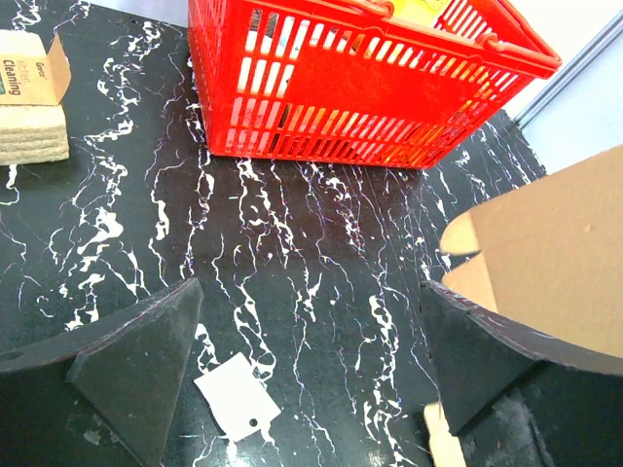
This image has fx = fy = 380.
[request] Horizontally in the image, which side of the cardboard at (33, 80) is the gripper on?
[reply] right
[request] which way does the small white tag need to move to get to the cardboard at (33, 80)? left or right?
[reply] left
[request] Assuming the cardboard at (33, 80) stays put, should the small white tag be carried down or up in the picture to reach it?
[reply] up
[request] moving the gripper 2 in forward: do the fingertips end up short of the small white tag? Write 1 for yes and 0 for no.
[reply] 0
